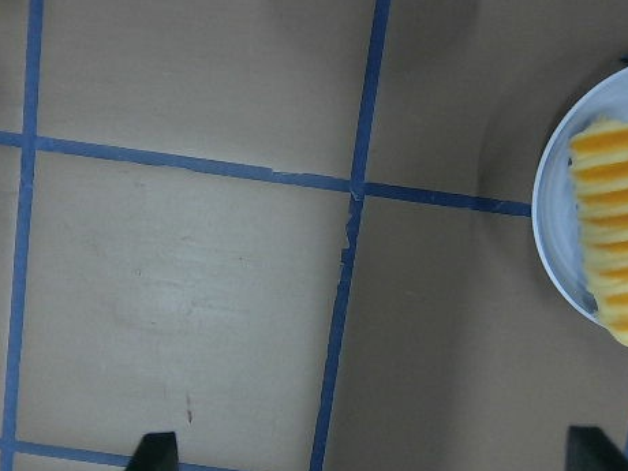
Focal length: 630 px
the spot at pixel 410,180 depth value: 18 inches
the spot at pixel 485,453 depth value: 20 inches
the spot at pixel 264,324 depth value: 19 inches
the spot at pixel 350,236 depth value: 18 inches
